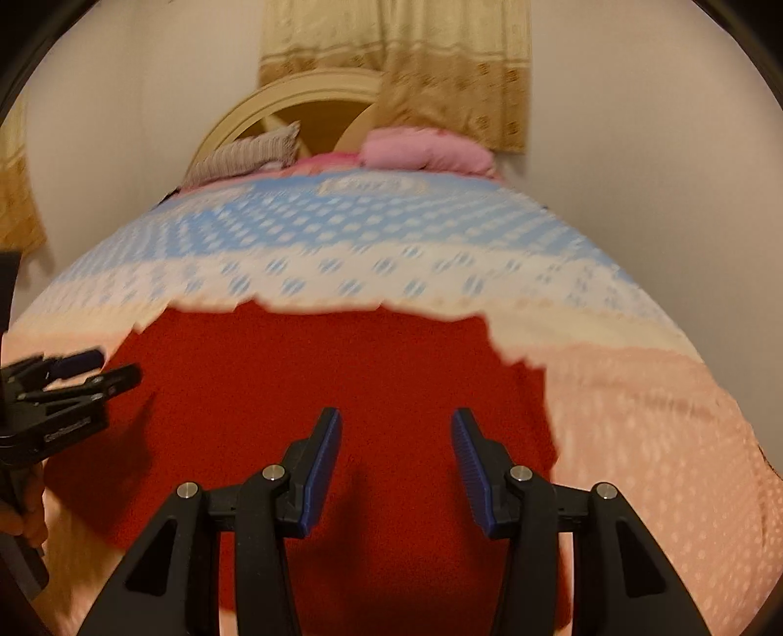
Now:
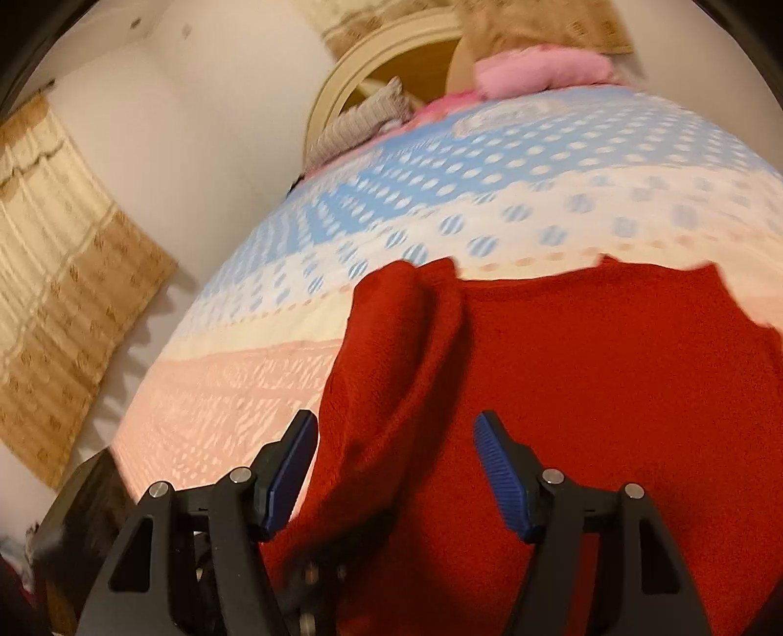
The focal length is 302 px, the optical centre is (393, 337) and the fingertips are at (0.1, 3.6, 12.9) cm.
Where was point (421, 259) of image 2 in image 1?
[243, 289]
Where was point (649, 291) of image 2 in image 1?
[413, 333]
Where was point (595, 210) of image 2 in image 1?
[394, 272]
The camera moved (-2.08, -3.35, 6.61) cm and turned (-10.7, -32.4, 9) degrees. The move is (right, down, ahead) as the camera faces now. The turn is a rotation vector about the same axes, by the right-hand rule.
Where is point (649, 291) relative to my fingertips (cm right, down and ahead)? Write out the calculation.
Same point in image 1: (413, 333)
Lens distortion: too large to triangulate
Estimated depth: about 14.9 cm
Right of the camera: about 17.6 cm
Down from the camera: about -3.2 cm
Offset = (right, down, depth) - fingertips = (17.6, -3.2, 14.9) - (0.1, 3.6, 12.9) = (17.5, -6.8, 2.0) cm
Between the fingers? no
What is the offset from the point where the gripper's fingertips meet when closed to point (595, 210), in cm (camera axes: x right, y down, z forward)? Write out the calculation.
Same point in image 1: (394, 272)
Lens distortion: too large to triangulate
Estimated depth: about 22.1 cm
Right of the camera: about 19.2 cm
Down from the camera: about -12.1 cm
Offset = (right, down, depth) - fingertips = (19.2, -12.1, 22.1) - (0.1, 3.6, 12.9) = (19.1, -15.7, 9.2) cm
Between the fingers? no
